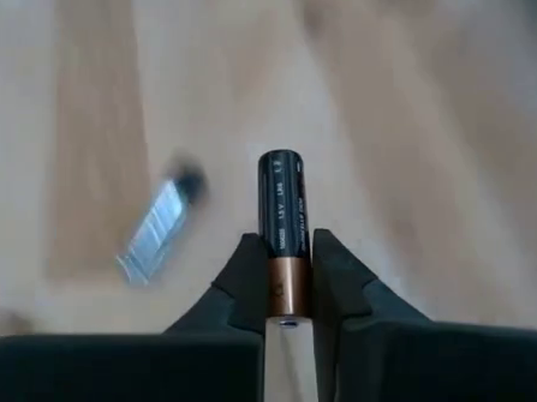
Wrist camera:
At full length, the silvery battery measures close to 5.5cm.
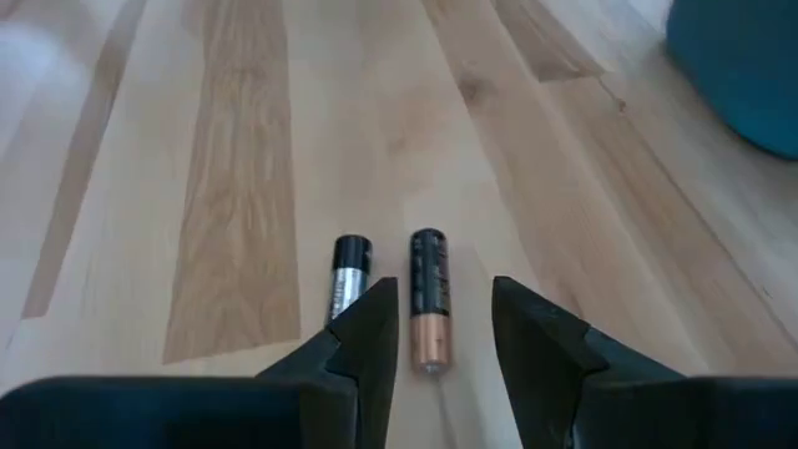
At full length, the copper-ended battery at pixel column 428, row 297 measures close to 5.1cm.
